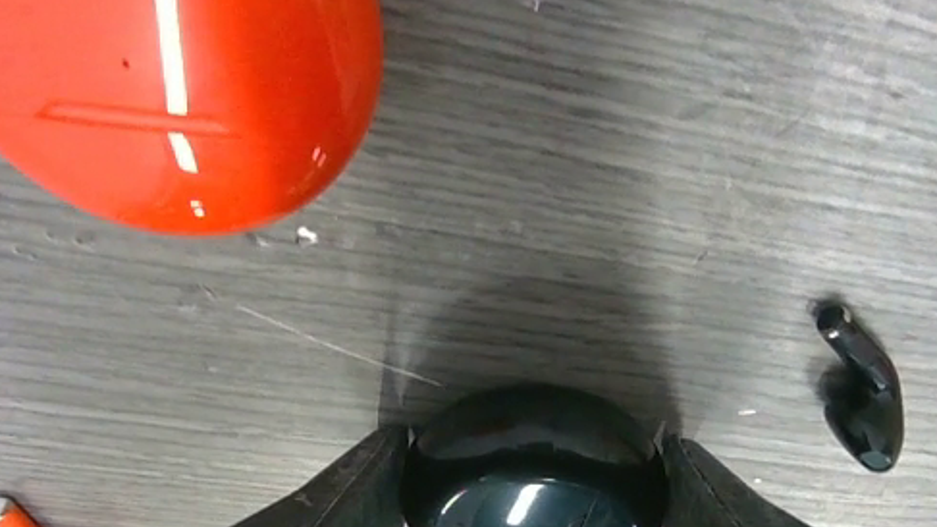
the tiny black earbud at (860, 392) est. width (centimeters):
1.4
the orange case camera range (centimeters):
7.6
